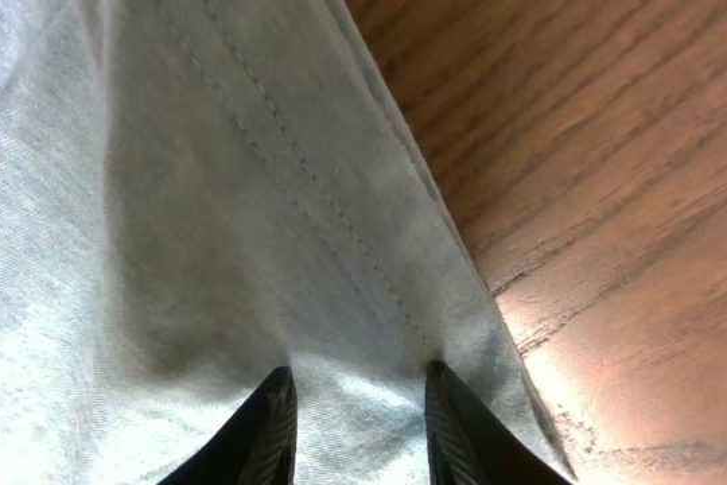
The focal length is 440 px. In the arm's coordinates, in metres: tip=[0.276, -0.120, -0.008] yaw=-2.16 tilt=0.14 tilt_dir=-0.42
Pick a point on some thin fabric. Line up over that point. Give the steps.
Thin fabric: at (195, 236)
Spot straight below the gripper: (358, 387)
Offset right in the picture ≈ -0.034 m
Offset up in the picture ≈ 0.036 m
Picture right, in the arm's axes = (cos(yaw), sin(yaw)) = (cos(-2.16), sin(-2.16)) = (-0.556, -0.831)
Picture up, in the arm's axes = (-sin(yaw), cos(yaw)) = (0.831, -0.556)
Move = offset right * picture right + offset up * picture up = -0.034 * (-0.556, -0.831) + 0.036 * (0.831, -0.556) = (0.049, 0.008) m
New position = tip + move = (0.276, -0.120) + (0.049, 0.008) = (0.325, -0.112) m
Distance to move = sqrt(0.049^2 + 0.008^2) = 0.050 m
Lined up already (within 0.02 m)? 0.050 >= 0.02, so no
